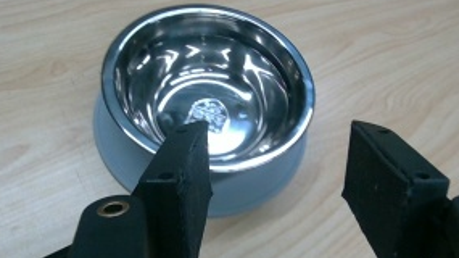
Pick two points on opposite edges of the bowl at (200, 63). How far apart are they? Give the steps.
Actual size ≈ 12.7 cm
Edge pixels: (101, 74), (302, 137)
Size in pixels = √((302 − 101)² + (137 − 74)²) = 211 px
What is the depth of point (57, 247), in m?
0.21
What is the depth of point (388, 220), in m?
0.09
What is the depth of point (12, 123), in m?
0.24
